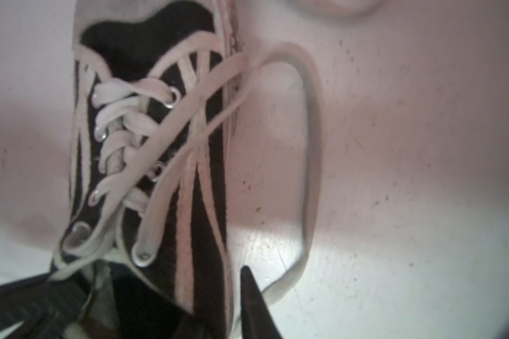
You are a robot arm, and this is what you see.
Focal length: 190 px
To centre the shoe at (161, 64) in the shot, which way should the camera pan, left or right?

left

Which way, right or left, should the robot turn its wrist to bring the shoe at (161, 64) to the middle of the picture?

left

